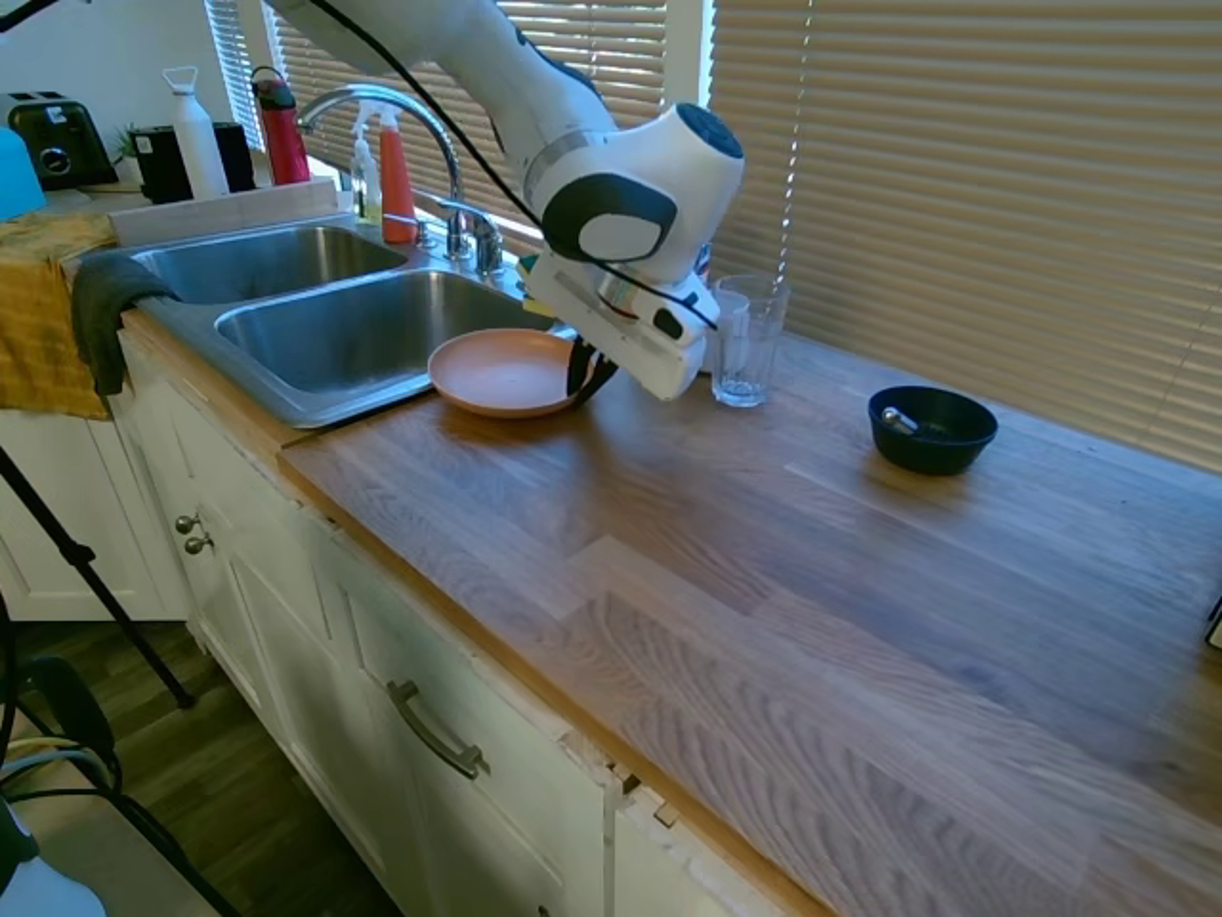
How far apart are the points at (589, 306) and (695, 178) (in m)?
0.19
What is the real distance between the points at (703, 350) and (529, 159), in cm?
24.0
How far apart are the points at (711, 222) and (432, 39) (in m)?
0.28
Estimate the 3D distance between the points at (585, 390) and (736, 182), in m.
0.29
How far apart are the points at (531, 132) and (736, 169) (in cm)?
16.5
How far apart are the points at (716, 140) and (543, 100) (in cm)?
14.3
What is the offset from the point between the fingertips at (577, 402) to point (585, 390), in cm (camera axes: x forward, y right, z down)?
-3.2, 1.0, -1.0
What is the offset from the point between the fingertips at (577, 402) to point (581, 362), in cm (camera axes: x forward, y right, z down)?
-5.0, 0.6, -3.9
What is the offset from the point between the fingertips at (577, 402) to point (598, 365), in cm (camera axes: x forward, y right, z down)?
-6.1, 2.5, -3.3
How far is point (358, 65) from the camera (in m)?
0.43
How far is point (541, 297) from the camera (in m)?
0.78
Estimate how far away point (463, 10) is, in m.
0.43
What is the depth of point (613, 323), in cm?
74.1
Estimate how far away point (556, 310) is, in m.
0.77
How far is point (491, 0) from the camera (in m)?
0.54
